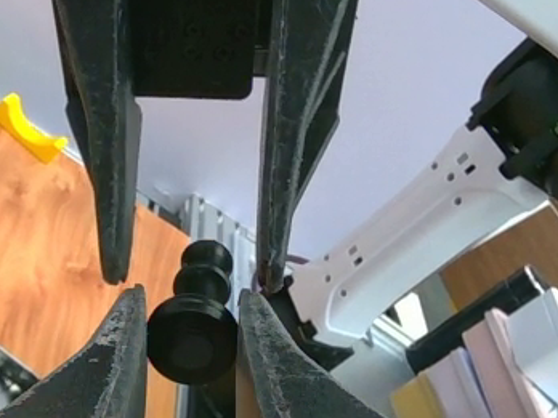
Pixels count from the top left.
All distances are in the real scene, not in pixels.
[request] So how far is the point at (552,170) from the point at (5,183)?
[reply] Just about 45.9 centimetres.
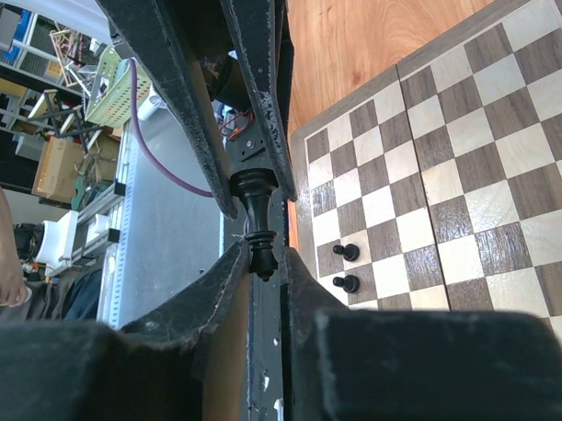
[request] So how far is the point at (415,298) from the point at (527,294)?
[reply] Just about 7.6 centimetres.
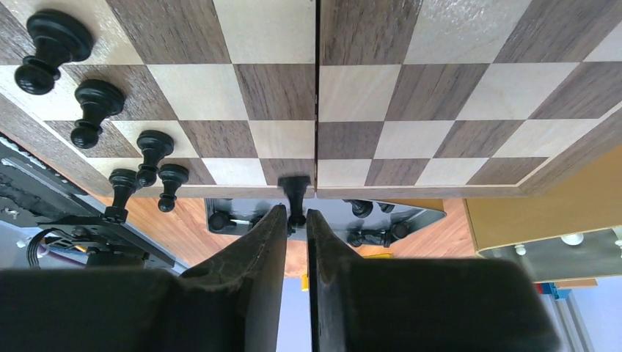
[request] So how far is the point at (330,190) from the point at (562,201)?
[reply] Just about 14.3 centimetres.
